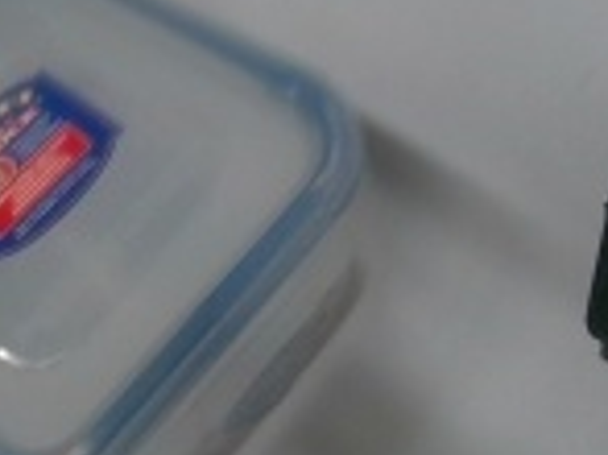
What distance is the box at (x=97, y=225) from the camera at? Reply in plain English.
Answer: Measured from the camera, the box at (x=97, y=225) is 15.9 centimetres away.
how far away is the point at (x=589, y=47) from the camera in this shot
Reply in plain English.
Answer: The photo places the point at (x=589, y=47) at a depth of 21.1 centimetres.
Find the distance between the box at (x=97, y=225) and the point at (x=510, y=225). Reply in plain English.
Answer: Taking depth into account, the box at (x=97, y=225) and the point at (x=510, y=225) are 8.7 centimetres apart.
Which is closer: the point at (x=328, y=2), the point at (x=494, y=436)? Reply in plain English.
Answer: Of the point at (x=328, y=2) and the point at (x=494, y=436), the one in front from the camera's view is the point at (x=494, y=436).
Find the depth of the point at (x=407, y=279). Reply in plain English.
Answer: The photo places the point at (x=407, y=279) at a depth of 19.6 centimetres.
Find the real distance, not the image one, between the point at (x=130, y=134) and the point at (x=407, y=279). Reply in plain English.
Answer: The segment joining the point at (x=130, y=134) and the point at (x=407, y=279) has a length of 6.7 centimetres.
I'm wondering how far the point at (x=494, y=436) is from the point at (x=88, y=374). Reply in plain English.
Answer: The point at (x=88, y=374) and the point at (x=494, y=436) are 7.6 centimetres apart.
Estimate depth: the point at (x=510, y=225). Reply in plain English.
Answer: The distance between the lens and the point at (x=510, y=225) is 19.6 centimetres.
